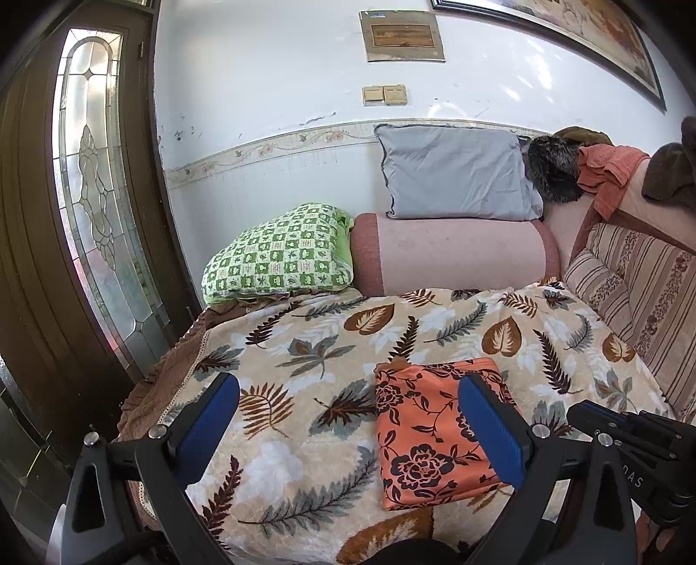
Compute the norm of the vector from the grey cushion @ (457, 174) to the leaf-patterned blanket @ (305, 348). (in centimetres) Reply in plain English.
I get 75.6 centimetres.
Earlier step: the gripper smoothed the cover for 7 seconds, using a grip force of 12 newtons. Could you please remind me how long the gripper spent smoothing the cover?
7 seconds
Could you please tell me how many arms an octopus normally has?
An octopus normally has eight arms.
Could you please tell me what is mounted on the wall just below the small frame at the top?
A pair of wall switches
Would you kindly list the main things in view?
There are pillows, a leaf-patterned blanket, a folded orange floral cloth or cushion, draped clothes, a door, wall switches, framed pictures and a gripper.
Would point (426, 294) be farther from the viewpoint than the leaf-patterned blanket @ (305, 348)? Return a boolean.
true
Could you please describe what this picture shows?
A robot gripper's camera looks out over a piece of furniture with a patterned cover, set against a pale wall beside a dark door with a glass panel.
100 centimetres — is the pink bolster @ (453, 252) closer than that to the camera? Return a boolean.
true
